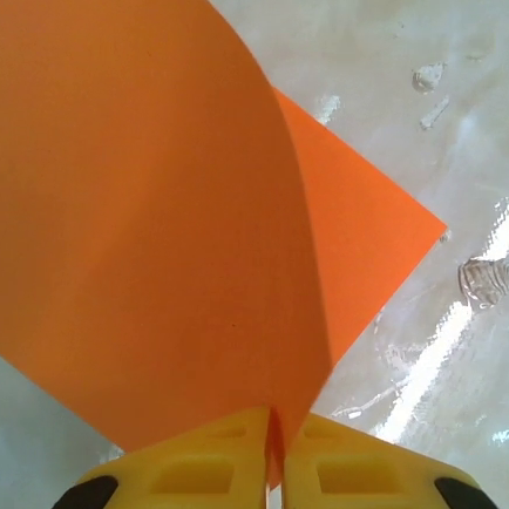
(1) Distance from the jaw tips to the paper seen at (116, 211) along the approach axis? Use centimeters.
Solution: 4.0 centimeters more.
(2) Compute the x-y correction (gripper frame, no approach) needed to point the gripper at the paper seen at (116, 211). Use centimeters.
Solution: Move 4.0 centimeters left and 3.2 centimeters up.
